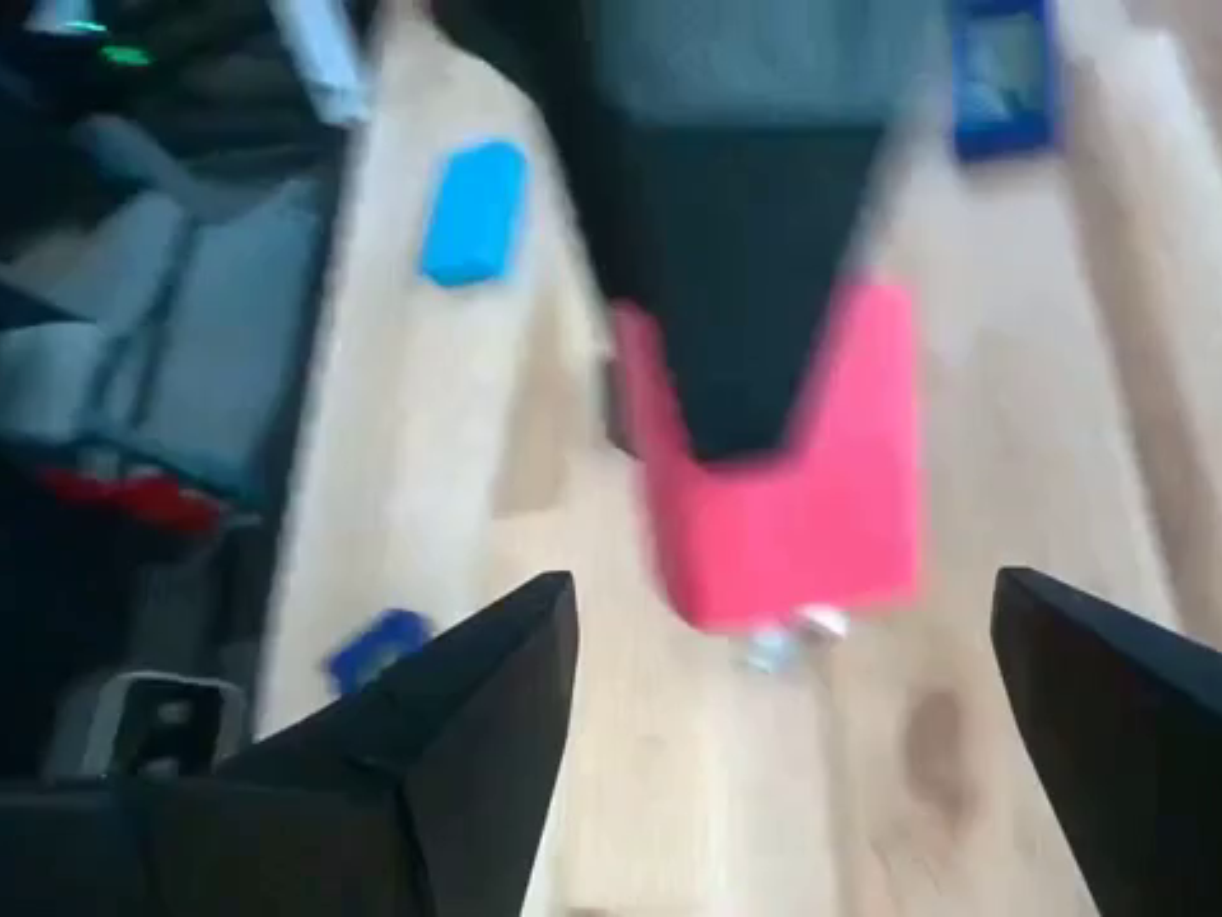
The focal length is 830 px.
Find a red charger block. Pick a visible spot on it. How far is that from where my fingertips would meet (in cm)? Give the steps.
Where the fingertips would meet: at (803, 599), depth ≈ 10.9 cm
Red charger block: at (785, 531), depth ≈ 9.7 cm
Forward = object depth - fingertip depth = 9.7 - 10.9 = -1.2 cm
Right of the fingertips ≈ -0.3 cm
Down from the fingertips ≈ -1.0 cm
Distance = √(forward² + right² + down²) = √((-1.2)² + (-0.3)² + (-1.0)²) = 1.6 cm
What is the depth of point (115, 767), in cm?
26.4
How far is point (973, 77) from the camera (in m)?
0.279
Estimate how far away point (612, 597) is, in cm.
27.4
